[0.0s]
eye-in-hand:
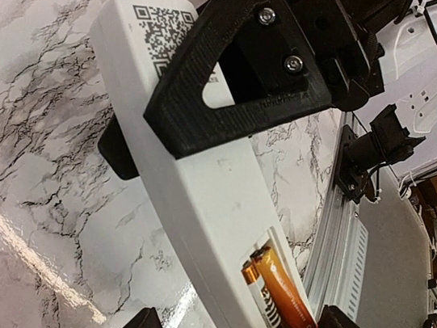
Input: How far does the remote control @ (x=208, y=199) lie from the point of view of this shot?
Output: Roughly 2.9 inches
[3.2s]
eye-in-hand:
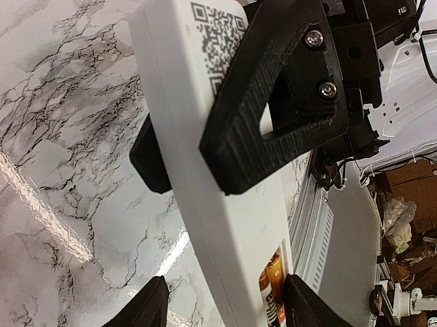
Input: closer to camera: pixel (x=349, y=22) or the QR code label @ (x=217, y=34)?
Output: The QR code label @ (x=217, y=34)
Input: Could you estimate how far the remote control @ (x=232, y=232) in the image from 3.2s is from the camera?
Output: Roughly 2.3 inches
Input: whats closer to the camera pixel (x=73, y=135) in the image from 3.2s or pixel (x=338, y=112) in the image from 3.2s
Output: Pixel (x=338, y=112) in the image from 3.2s
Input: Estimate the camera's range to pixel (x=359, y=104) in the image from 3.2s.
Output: Roughly 3.6 inches
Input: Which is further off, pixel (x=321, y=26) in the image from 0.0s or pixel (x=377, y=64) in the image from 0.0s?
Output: Pixel (x=377, y=64) in the image from 0.0s
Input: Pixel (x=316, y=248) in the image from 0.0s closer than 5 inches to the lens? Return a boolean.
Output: False
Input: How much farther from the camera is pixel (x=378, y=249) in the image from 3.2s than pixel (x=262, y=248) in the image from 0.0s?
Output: 21.7 inches
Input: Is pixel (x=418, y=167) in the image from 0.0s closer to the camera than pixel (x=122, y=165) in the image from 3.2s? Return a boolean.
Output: False
